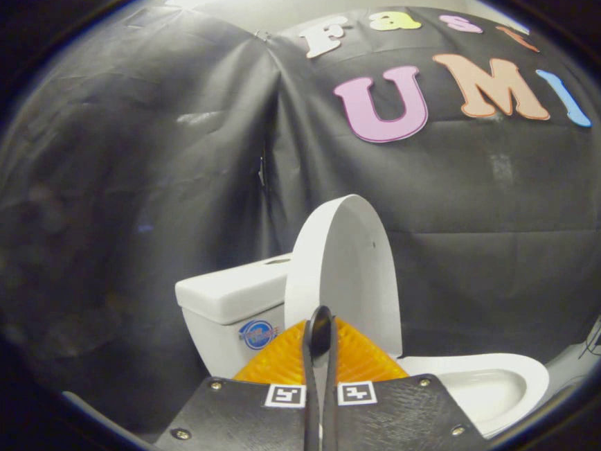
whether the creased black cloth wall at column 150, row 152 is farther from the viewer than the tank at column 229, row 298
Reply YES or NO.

YES

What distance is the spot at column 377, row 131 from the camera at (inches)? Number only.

27.2

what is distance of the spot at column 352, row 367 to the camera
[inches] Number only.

3.1

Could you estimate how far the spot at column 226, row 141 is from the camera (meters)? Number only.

0.628

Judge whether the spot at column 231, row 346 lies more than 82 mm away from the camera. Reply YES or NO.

YES

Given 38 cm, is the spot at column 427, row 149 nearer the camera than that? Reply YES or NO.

NO

